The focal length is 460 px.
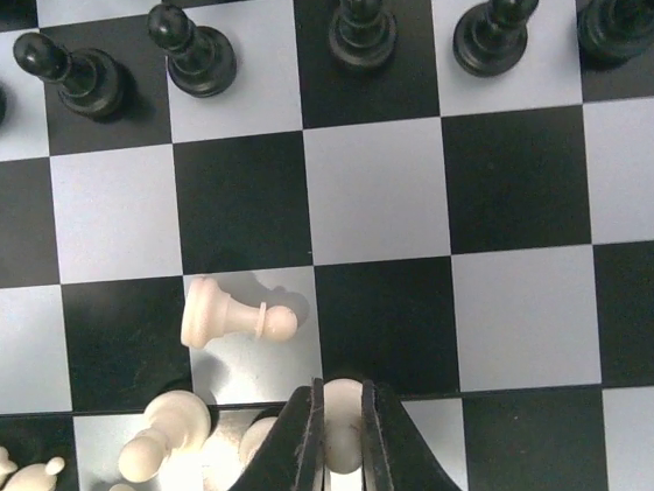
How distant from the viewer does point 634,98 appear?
100 millimetres

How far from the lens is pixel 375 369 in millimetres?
106

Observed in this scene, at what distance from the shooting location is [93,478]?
112 millimetres

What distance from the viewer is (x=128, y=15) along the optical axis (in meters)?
0.109

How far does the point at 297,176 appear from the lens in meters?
0.106

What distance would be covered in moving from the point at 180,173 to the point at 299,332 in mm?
47

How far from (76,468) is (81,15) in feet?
0.365

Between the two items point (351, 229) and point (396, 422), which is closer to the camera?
point (396, 422)

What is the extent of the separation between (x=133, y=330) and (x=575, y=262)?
104 mm

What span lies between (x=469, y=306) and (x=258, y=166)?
0.191 ft

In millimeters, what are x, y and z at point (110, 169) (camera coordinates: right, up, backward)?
(-52, 18, -110)

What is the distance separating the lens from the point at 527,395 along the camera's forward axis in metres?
0.103

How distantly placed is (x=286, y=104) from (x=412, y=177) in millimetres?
34

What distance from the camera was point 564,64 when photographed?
10.1 cm

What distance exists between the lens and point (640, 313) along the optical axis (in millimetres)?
101

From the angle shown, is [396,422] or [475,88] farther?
[475,88]

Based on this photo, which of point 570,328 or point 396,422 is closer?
point 396,422

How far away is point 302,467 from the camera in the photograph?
0.197ft

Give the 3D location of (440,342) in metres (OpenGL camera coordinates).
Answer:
(0.026, -0.022, -0.104)

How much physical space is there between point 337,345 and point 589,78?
0.083 m

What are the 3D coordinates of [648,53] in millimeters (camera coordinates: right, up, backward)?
(71, 43, -100)
